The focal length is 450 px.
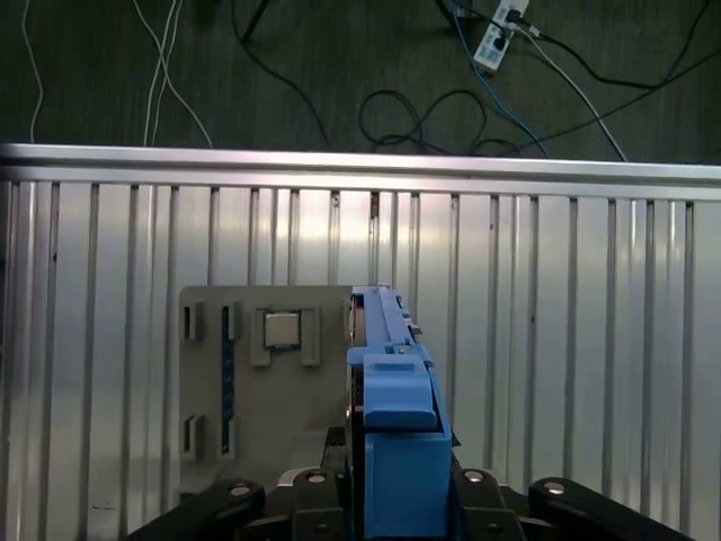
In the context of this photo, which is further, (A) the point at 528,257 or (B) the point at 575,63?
(B) the point at 575,63

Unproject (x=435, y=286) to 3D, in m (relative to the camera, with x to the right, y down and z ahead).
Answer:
(0.077, 0.011, 0.446)

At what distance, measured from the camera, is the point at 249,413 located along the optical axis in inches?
17.02

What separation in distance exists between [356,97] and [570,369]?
1062 millimetres

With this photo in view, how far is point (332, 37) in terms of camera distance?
1291 mm

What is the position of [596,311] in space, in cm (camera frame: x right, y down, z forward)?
(24.0, 3.6, 44.6)

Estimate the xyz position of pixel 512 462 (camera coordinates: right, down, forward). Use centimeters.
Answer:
(15.3, 18.6, 44.2)

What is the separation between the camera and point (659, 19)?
1329mm

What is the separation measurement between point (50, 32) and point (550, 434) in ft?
5.37

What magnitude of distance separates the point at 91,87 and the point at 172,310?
3.898 ft

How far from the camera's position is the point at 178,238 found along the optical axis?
0.45m

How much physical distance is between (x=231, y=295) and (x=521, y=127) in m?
1.15

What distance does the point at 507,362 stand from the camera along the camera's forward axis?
44.5 cm

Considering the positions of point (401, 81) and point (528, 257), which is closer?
point (528, 257)

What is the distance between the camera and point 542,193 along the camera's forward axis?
447 millimetres

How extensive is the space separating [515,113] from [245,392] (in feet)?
3.92

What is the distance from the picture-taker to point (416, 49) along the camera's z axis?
129.5cm

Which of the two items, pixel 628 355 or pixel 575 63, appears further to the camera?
pixel 575 63

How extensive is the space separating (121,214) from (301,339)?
0.724 feet

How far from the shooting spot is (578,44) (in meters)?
1.32

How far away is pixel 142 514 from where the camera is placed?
436mm
